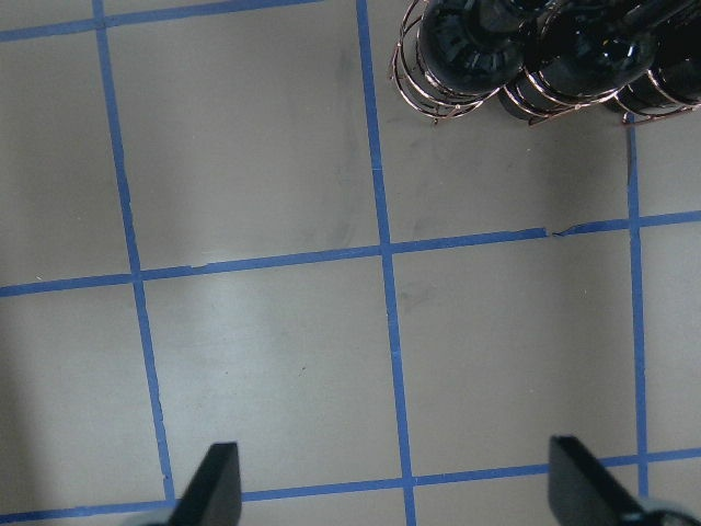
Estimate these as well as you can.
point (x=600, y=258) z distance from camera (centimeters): 48.5
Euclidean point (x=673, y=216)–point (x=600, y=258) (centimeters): 7.8
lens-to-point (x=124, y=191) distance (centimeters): 48.3
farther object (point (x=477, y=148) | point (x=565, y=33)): point (x=477, y=148)
